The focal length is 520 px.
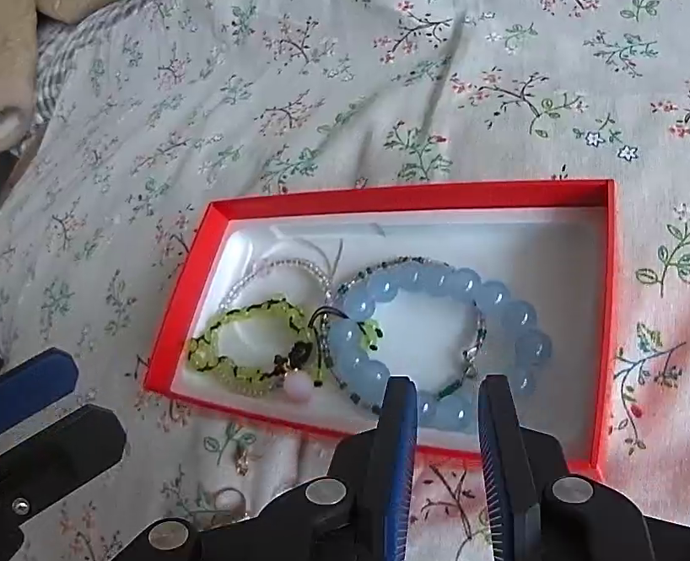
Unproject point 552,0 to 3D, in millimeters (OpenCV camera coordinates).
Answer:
(132, -190, 293)

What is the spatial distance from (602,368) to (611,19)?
260 millimetres

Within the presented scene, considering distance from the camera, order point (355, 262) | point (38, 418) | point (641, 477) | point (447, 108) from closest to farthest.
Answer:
point (641, 477) < point (355, 262) < point (447, 108) < point (38, 418)

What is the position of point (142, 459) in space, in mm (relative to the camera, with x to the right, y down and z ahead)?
(-114, 97, 260)

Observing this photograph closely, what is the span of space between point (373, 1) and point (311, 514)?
0.369 m

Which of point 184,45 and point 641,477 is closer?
point 641,477

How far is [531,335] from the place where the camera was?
0.152m

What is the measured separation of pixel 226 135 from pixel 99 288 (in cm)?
14.3

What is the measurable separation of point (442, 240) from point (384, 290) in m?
0.029

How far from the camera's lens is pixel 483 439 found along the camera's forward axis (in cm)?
10.5

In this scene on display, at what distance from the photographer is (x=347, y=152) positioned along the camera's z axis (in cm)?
28.6

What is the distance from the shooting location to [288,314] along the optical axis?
0.207 meters

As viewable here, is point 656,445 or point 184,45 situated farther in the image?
point 184,45

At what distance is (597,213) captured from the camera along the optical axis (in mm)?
157

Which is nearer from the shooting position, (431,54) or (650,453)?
(650,453)

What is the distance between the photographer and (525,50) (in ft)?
0.924

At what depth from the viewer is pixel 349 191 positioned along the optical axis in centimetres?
20.0

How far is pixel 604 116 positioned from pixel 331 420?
188 mm

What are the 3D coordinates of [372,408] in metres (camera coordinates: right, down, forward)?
(0.009, 0.044, 0.177)

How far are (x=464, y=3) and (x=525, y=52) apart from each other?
0.256 feet

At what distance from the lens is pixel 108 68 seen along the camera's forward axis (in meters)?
0.543

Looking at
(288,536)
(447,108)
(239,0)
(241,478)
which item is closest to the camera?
(288,536)

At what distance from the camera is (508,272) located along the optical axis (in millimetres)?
170
